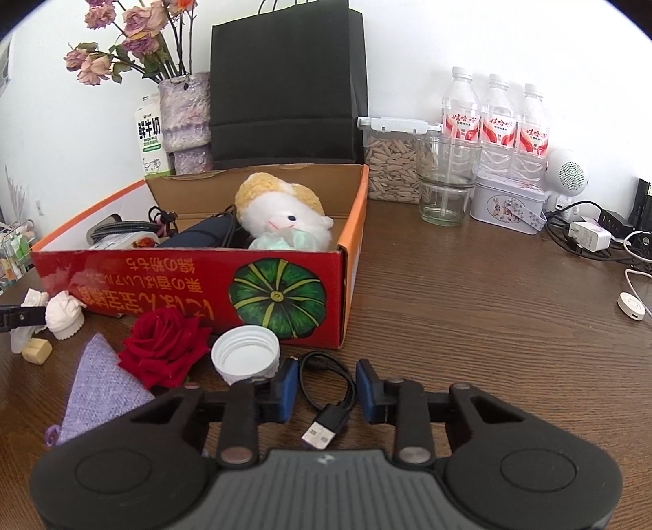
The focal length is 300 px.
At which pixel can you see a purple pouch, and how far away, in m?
(97, 391), 0.131 m

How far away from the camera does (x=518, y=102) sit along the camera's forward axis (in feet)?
1.119

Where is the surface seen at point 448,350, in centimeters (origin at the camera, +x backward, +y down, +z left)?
(-19.0, 3.7, -8.1)

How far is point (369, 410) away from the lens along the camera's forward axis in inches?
3.87

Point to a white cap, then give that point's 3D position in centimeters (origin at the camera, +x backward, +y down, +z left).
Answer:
(244, 354), at (-16.9, 3.5, 4.8)

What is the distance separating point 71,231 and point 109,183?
0.688 m

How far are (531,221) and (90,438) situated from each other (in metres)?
0.461

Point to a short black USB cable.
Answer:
(326, 391)

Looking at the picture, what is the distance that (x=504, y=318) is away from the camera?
21.1 centimetres

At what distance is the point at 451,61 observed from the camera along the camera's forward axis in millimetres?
359

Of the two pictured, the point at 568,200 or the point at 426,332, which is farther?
the point at 568,200

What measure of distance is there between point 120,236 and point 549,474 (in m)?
0.354

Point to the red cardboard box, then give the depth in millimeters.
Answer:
(195, 294), 181 millimeters

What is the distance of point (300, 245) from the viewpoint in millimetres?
185

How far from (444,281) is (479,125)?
302mm

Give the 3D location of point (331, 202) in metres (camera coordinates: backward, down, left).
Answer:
(-0.363, -0.114, -0.006)

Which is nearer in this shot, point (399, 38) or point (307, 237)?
point (307, 237)

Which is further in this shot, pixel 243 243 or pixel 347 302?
pixel 243 243

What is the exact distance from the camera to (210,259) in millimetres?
162

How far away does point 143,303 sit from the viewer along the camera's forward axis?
7.78 inches

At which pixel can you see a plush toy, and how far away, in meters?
(281,212), 0.238 meters

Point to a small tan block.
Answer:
(36, 350)

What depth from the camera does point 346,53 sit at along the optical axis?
12.37 inches
